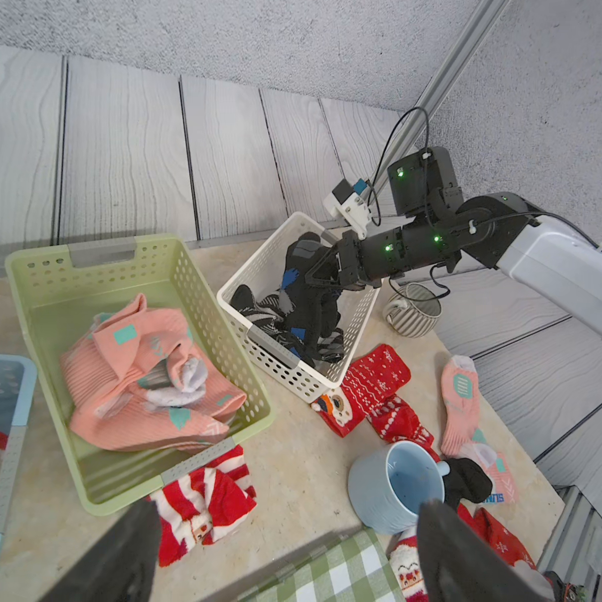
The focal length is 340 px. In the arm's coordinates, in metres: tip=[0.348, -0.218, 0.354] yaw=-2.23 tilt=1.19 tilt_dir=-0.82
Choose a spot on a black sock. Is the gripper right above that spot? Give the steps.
Black sock: pixel (312, 308)
Going straight down, the gripper lands at: (150, 585)
Error right in the image ≈ 0.149 m
Error up in the image ≈ 0.307 m
Image right, in the arm's axes = (cos(yaw), sin(yaw)) = (cos(-2.23), sin(-2.23)) = (-0.612, -0.790)
Image up, in the arm's axes = (-sin(yaw), cos(yaw)) = (0.790, -0.612)
Move = error right × image right + error up × image up = 0.149 × (-0.612, -0.790) + 0.307 × (0.790, -0.612) = (0.151, -0.306) m
Target = tip + move = (0.348, -0.218) + (0.151, -0.306) = (0.499, -0.524) m
Length of the move = √(0.151² + (-0.306)²) = 0.341 m
Lined up (within 0.02 m)? 0.341 ≥ 0.02, so no
